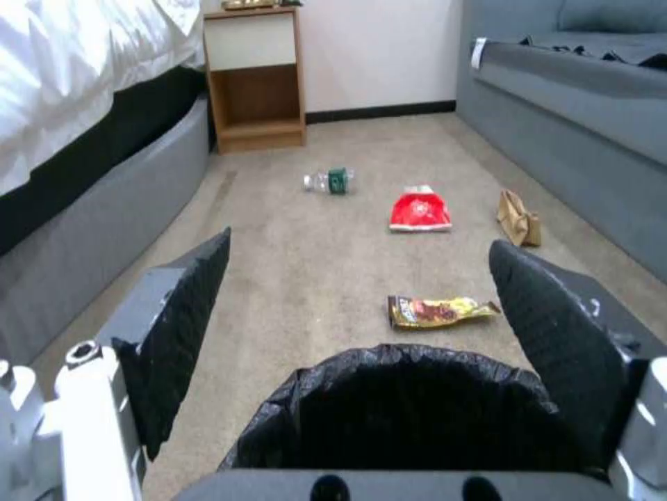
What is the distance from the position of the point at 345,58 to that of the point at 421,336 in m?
1.395

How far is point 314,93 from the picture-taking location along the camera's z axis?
1.797m

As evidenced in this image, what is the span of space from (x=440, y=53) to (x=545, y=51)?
2.592 ft

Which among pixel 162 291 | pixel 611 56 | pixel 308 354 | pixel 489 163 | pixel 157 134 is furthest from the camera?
pixel 489 163

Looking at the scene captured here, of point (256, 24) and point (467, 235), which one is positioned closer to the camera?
point (467, 235)

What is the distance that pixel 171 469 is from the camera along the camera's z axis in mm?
490

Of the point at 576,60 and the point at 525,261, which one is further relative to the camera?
the point at 576,60

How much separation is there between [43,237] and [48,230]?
14mm

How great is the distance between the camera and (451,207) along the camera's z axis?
1.046 meters

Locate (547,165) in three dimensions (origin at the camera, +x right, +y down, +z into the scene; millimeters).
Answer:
(674, -200, 1066)

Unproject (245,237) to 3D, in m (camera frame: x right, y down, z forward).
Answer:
(-0.254, -0.028, 0.978)

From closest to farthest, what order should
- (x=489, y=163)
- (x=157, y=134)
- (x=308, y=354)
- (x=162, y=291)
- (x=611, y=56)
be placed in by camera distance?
(x=162, y=291) < (x=308, y=354) < (x=611, y=56) < (x=157, y=134) < (x=489, y=163)

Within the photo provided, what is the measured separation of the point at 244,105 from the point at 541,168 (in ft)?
4.367

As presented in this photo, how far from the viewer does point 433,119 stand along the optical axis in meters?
1.769

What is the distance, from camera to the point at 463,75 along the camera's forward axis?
1.699 metres

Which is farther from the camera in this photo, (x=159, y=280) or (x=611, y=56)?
(x=611, y=56)

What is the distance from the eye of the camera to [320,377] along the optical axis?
23.0 cm

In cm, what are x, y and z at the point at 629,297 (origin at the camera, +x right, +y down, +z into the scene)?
(61.7, 7.3, 70.7)

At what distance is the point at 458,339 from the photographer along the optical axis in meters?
0.644

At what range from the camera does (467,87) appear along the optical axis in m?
1.643

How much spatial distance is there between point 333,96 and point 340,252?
1107 mm

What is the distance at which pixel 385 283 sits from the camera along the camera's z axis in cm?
78.4

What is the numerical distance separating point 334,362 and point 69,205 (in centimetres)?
75.3
